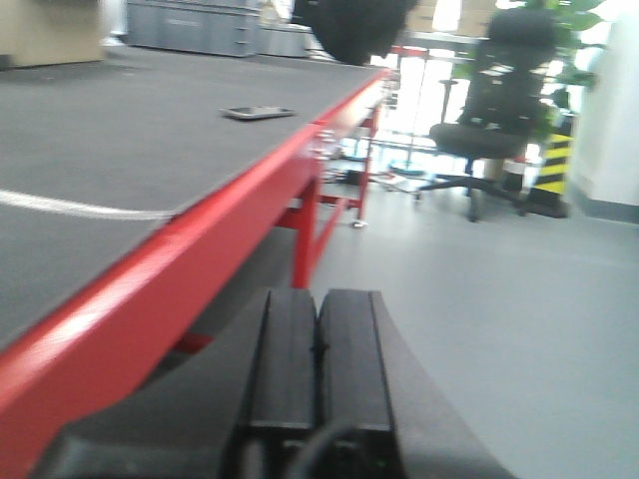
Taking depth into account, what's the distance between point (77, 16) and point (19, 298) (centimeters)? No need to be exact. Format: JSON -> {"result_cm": 158}
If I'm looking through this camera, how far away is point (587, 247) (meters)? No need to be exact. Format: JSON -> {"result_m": 2.59}
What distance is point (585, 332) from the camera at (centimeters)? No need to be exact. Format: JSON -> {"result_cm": 183}
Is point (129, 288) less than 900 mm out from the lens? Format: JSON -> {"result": true}
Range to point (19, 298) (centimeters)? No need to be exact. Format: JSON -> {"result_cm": 33}
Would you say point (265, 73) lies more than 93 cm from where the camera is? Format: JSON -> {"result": true}
